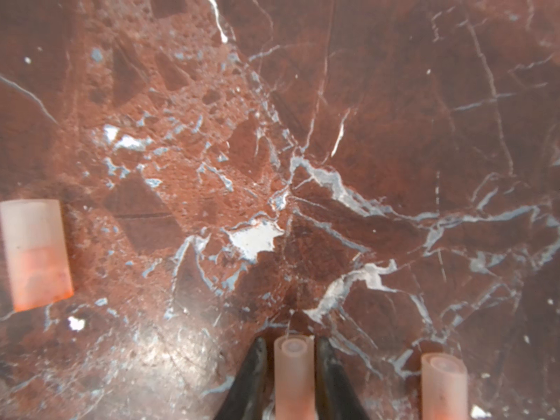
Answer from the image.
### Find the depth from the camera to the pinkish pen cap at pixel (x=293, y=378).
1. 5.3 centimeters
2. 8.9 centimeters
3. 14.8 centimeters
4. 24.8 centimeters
2. 8.9 centimeters

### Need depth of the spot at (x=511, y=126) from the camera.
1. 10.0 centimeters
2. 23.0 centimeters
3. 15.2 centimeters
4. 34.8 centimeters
1. 10.0 centimeters

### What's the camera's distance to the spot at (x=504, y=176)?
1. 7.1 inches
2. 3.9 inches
2. 3.9 inches

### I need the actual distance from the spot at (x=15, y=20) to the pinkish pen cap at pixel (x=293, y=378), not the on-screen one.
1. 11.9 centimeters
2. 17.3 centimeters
2. 17.3 centimeters

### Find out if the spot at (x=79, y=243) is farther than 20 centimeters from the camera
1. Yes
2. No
2. No

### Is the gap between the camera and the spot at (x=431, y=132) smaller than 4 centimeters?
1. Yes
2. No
2. No

